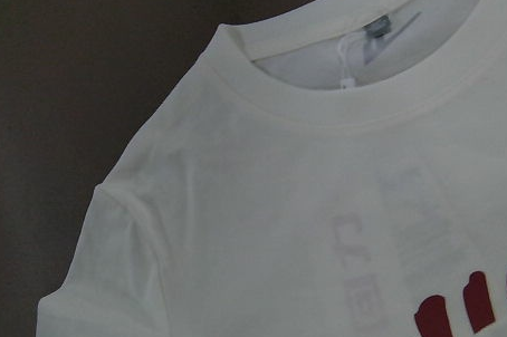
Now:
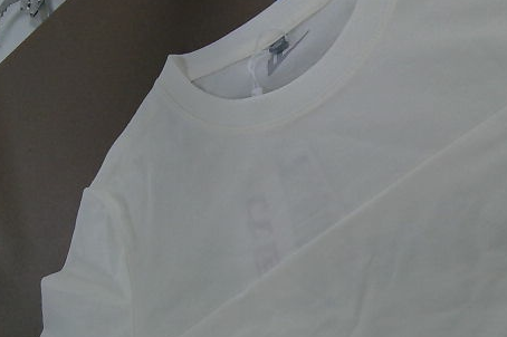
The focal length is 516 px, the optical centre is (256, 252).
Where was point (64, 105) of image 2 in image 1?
[62, 74]
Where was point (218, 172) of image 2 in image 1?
[292, 180]
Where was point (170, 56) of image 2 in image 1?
[221, 26]
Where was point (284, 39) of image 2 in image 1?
[386, 20]
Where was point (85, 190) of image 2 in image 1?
[97, 187]
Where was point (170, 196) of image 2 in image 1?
[222, 205]
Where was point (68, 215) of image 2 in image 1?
[71, 218]
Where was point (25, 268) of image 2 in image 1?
[6, 281]
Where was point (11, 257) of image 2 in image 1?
out of view
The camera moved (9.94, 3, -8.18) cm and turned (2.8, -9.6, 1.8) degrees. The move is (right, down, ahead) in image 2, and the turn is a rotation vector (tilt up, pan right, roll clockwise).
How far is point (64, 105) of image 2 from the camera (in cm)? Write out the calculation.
Match in image 1: (62, 74)
Lens distortion: small
With the camera's turn undone = (62, 74) rotated by (-2.8, 9.6, -1.8) degrees = (153, 114)
Shift in x = 153 − 64 = 89 px
Pixels from centre = 153 − 256 = -103 px
Depth = (focal length × move right − pixels from centre × move ahead) ÷ shift = (516 × 9.94 − (-103) × (-8.18)) ÷ 89 = (5129.04 − 842.54) ÷ 89 = 4286.5 ÷ 89 = 48.2 cm
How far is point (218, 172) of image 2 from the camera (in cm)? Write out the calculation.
Match in image 1: (292, 180)
Lens distortion: small
With the camera's turn undone = (292, 180) rotated by (-2.8, 9.6, -1.8) degrees = (378, 202)
Shift in x = 378 − 218 = 160 px
Pixels from centre = 378 − 256 = 122 px
Depth = (focal length × move right − pixels from centre × move ahead) ÷ shift = (516 × 9.94 − 122 × (-8.18)) ÷ 160 = (5129.04 − (-997.96)) ÷ 160 = 6127 ÷ 160 = 38.3 cm
